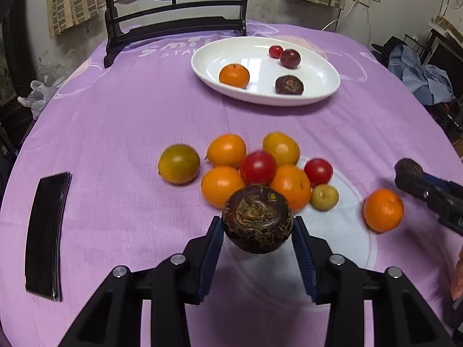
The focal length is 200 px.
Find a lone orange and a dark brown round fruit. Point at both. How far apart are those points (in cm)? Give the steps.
Lone orange: pixel (383, 210), depth ~ 16.2 cm
Dark brown round fruit: pixel (258, 223), depth ~ 10.6 cm
Gap across the image ~ 12.1 cm
Depth gap = 16.2 - 10.6 = 5.6 cm
Total distance = sqrt(gap across the image**2 + depth gap**2) = sqrt(12.1**2 + 5.6**2) = 13.3 cm
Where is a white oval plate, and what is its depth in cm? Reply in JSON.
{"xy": [208, 60], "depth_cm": 30.9}
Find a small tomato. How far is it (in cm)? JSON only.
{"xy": [276, 51], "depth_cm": 34.7}
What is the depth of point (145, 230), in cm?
15.7
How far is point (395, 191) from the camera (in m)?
0.21
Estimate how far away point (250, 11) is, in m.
0.82
